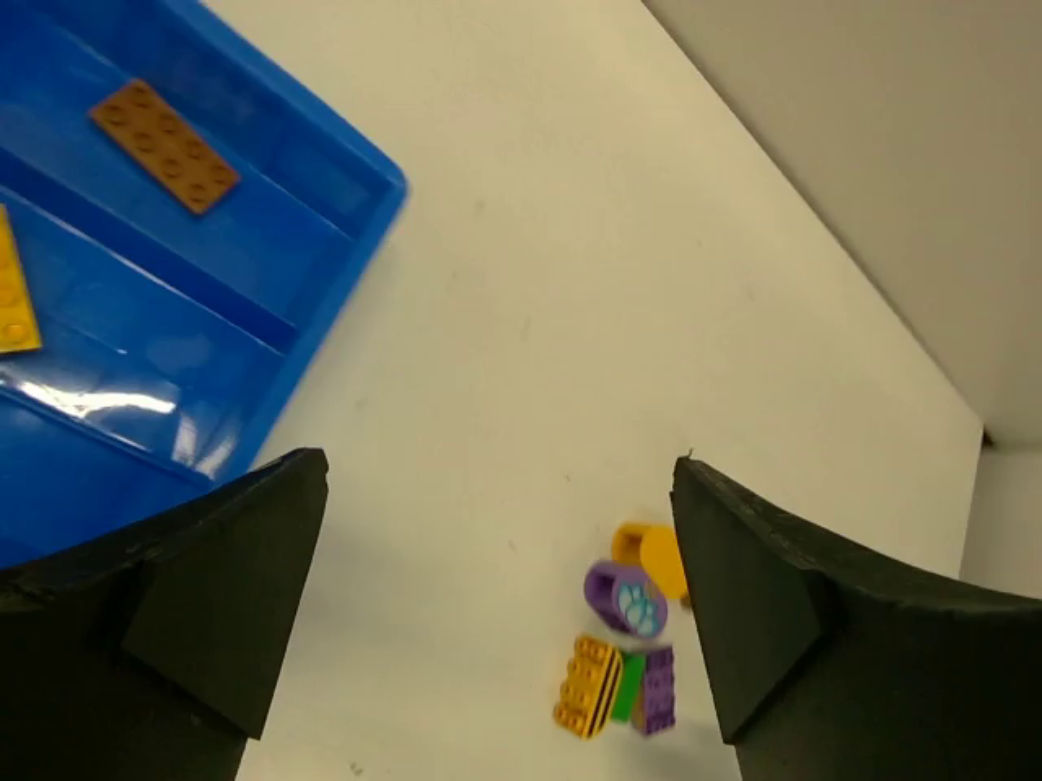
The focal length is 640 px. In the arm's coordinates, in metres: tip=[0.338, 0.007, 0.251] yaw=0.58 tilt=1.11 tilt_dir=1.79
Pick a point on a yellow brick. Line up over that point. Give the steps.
Yellow brick: pixel (20, 334)
Spot straight below the gripper: (252, 466)
Offset right in the picture ≈ -0.103 m
Offset up in the picture ≈ 0.054 m
Picture right, in the arm's axes = (cos(yaw), sin(yaw)) = (cos(0.58), sin(0.58)) = (0.836, 0.548)
Picture up, in the arm's axes = (-sin(yaw), cos(yaw)) = (-0.548, 0.836)
Move = offset right · picture right + offset up · picture up = -0.103 · (0.836, 0.548) + 0.054 · (-0.548, 0.836) = (-0.116, -0.011) m
Target = tip + move = (0.338, 0.007) + (-0.116, -0.011) = (0.222, -0.004) m
Length of the move = √((-0.116)² + (-0.011)²) = 0.117 m
Lined up already (within 0.02 m)? 0.117 ≥ 0.02, so no
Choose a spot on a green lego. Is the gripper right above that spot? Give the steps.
Green lego: pixel (635, 663)
Spot straight below the gripper: (252, 466)
Offset right in the picture ≈ 0.258 m
Offset up in the picture ≈ -0.137 m
Picture right, in the arm's axes = (cos(yaw), sin(yaw)) = (cos(0.58), sin(0.58)) = (0.836, 0.548)
Picture up, in the arm's axes = (-sin(yaw), cos(yaw)) = (-0.548, 0.836)
Move = offset right · picture right + offset up · picture up = 0.258 · (0.836, 0.548) + (-0.137) · (-0.548, 0.836) = (0.291, 0.027) m
Target = tip + move = (0.338, 0.007) + (0.291, 0.027) = (0.629, 0.034) m
Length of the move = √(0.291² + 0.027²) = 0.292 m
Lined up (within 0.02 m)? 0.292 ≥ 0.02, so no
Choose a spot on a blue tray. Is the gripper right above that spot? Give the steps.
Blue tray: pixel (183, 321)
Spot straight below the gripper: (252, 466)
Offset right in the picture ≈ -0.039 m
Offset up in the picture ≈ 0.072 m
Picture right, in the arm's axes = (cos(yaw), sin(yaw)) = (cos(0.58), sin(0.58)) = (0.836, 0.548)
Picture up, in the arm's axes = (-sin(yaw), cos(yaw)) = (-0.548, 0.836)
Move = offset right · picture right + offset up · picture up = -0.039 · (0.836, 0.548) + 0.072 · (-0.548, 0.836) = (-0.072, 0.039) m
Target = tip + move = (0.338, 0.007) + (-0.072, 0.039) = (0.266, 0.046) m
Length of the move = √((-0.072)² + 0.039²) = 0.082 m
Lined up (within 0.02 m)? 0.082 ≥ 0.02, so no
